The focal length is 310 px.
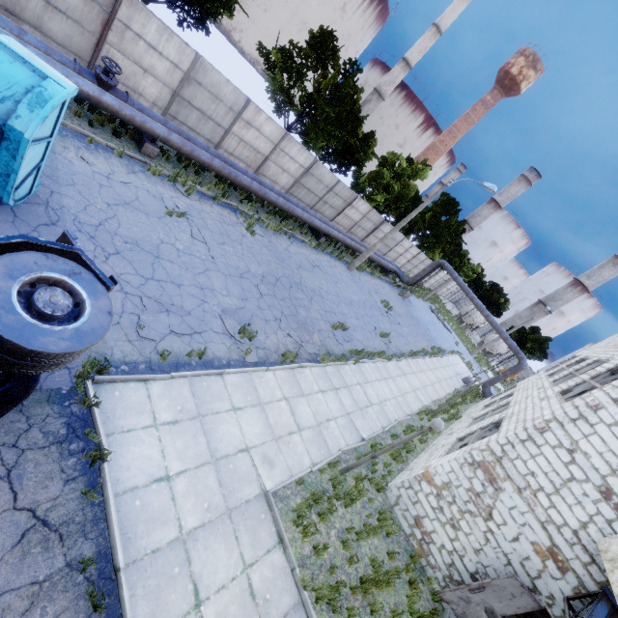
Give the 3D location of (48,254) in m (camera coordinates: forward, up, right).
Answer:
(3.61, 0.64, -3.04)

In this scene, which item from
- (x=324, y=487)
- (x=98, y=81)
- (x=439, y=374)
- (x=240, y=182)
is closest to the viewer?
(x=324, y=487)

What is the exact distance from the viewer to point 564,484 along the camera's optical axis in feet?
25.0

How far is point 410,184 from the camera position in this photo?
38.3 metres

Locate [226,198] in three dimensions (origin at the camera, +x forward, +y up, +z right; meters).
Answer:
(15.13, 5.41, -4.04)

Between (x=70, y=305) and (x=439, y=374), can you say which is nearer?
(x=70, y=305)

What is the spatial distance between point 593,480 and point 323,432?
6.76 meters

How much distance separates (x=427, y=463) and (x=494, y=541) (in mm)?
2575

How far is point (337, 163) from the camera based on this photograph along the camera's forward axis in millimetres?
23797

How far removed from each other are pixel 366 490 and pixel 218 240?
10122 millimetres

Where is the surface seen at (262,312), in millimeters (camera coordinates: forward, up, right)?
(11422, -125, -1731)

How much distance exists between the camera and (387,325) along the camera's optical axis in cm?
2195

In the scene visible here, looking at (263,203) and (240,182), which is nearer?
(240,182)

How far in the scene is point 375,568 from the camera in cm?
784

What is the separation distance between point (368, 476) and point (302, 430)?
2.95 m

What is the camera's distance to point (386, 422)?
13.1 m

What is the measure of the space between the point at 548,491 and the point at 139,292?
37.9 ft

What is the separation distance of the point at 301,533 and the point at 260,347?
5.07 meters

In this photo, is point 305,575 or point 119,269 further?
point 119,269

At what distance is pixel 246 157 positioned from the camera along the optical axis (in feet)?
57.9

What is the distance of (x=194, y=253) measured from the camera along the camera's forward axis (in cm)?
1063

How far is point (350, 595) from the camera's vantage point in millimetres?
6961

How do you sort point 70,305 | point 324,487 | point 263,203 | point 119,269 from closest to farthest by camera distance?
point 70,305, point 119,269, point 324,487, point 263,203
